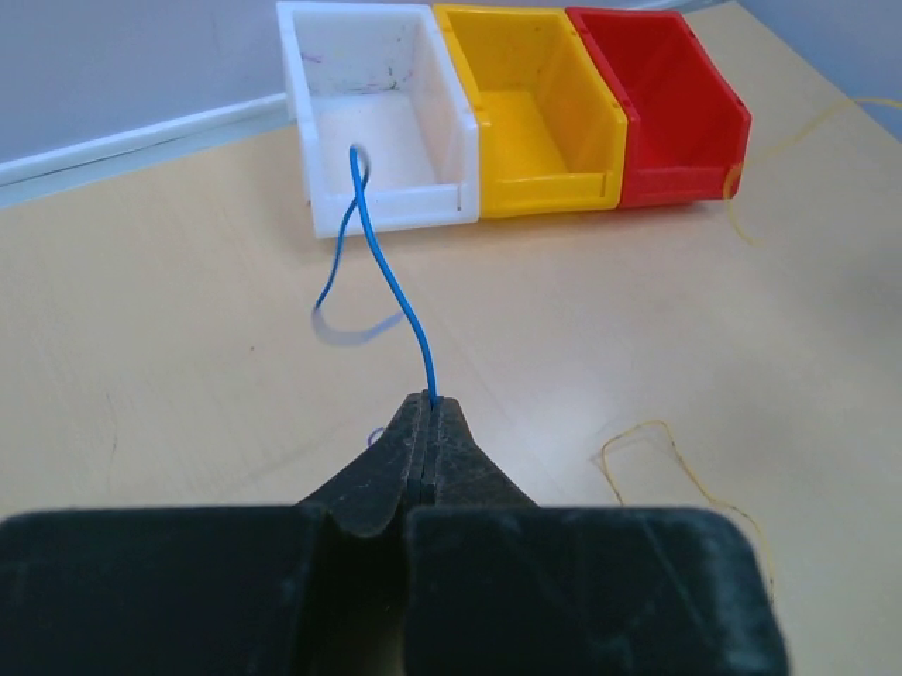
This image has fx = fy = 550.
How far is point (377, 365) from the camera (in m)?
0.371
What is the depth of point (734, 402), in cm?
41.0
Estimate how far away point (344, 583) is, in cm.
4.9
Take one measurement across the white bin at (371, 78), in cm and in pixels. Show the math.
Real size ≈ 11.8 cm
Edges: (298, 121), (466, 102)
Size in the image = sqrt((466 - 298)^2 + (121 - 102)^2) = 169 px
